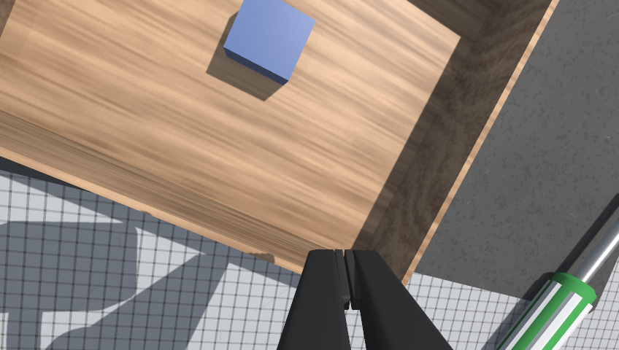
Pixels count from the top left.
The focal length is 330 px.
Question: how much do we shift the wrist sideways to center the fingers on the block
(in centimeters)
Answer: left: 2.8

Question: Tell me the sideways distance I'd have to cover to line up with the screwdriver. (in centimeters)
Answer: right: 16.3

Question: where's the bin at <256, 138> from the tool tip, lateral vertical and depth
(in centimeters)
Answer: left: 3.8, up: 0.2, forward: 10.1

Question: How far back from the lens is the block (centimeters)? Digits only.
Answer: 15.5

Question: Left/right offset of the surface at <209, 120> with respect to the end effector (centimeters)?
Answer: left: 6.3

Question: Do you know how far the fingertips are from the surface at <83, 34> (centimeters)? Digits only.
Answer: 16.7

